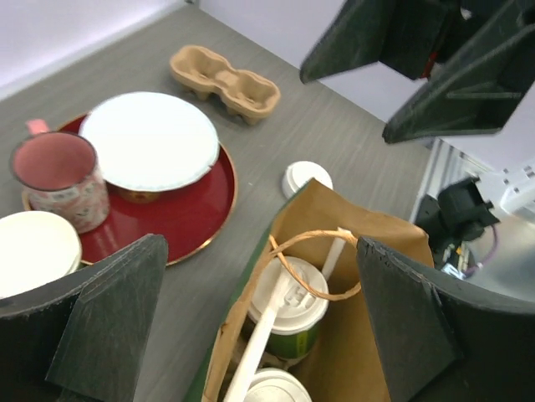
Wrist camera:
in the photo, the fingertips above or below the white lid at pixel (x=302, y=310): above
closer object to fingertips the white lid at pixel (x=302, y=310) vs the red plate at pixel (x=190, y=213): white lid
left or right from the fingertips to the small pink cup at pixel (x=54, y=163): left
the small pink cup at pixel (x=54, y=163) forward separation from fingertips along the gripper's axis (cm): 19
